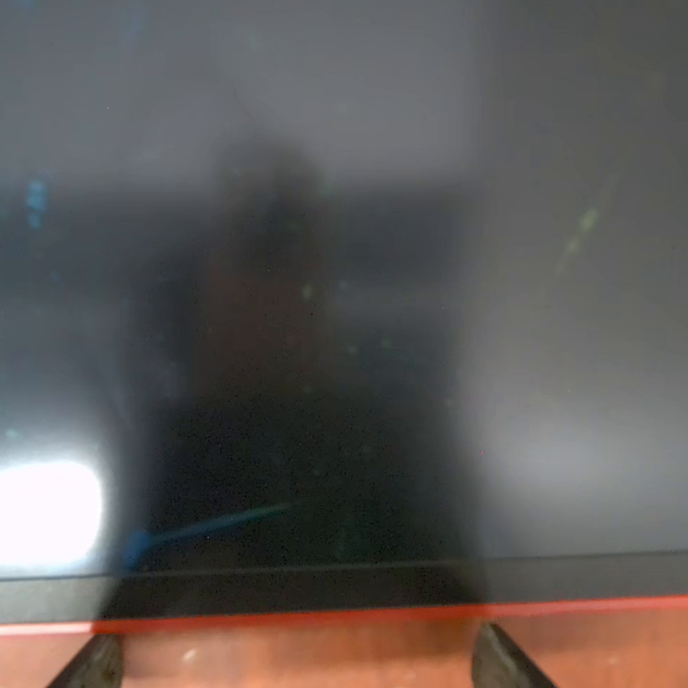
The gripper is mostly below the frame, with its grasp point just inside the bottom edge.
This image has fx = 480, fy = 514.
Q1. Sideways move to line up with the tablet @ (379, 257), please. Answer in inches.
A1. 0.4 inches right.

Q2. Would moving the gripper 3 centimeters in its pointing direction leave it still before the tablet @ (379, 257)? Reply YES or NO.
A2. NO.

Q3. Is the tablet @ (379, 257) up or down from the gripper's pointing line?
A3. Up.

